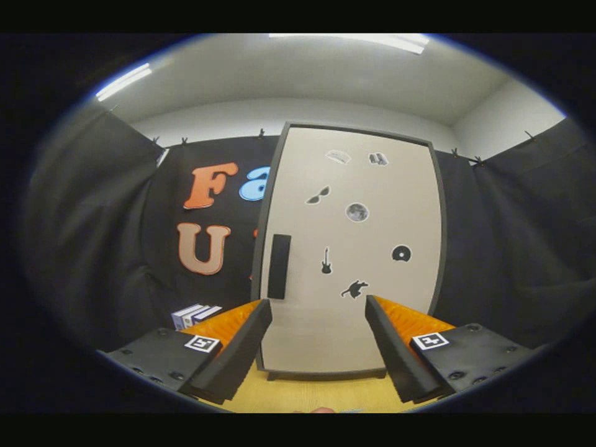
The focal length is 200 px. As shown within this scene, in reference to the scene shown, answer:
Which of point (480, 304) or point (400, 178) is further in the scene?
point (480, 304)

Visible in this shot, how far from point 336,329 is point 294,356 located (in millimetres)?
133

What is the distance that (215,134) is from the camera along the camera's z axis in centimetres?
174.1

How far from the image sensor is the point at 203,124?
5.847 ft

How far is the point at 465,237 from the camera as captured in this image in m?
0.890

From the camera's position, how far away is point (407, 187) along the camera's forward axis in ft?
1.388

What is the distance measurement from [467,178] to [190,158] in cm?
181.0

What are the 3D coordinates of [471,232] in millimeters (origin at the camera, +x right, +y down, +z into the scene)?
(1030, 49, 888)

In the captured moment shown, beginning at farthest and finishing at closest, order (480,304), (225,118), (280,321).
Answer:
(225,118) > (480,304) > (280,321)

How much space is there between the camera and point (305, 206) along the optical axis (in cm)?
41.7

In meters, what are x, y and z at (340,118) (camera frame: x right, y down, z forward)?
(0.397, -1.215, 1.762)

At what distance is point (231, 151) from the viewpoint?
1120 mm

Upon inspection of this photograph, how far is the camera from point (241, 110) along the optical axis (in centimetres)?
180.8

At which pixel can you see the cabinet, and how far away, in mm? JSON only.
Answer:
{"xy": [351, 248], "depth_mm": 401}

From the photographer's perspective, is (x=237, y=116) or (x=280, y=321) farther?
(x=237, y=116)

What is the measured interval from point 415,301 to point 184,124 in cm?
263.0

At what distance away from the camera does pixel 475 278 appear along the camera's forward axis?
0.821m

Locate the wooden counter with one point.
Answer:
(313,394)

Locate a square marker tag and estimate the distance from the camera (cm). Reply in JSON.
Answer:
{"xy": [201, 343], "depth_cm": 7.0}

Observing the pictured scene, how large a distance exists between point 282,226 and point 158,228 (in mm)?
1023
